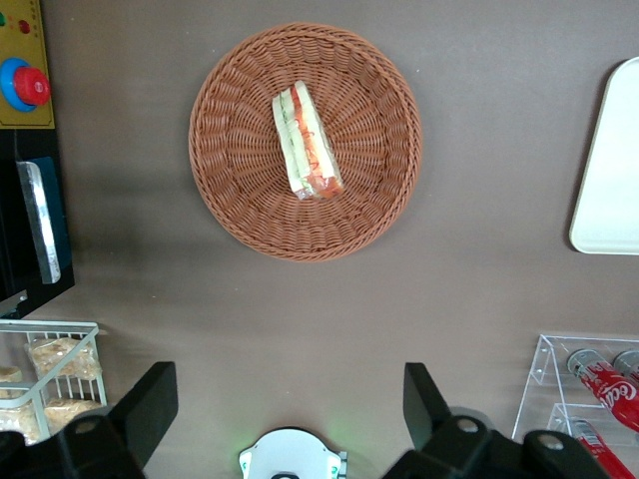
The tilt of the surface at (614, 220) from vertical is 90 degrees.
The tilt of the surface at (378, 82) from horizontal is 61 degrees.
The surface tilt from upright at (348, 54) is 29 degrees.
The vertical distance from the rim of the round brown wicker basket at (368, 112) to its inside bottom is 4cm.
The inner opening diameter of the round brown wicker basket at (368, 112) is 28cm.
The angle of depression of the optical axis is 72 degrees.
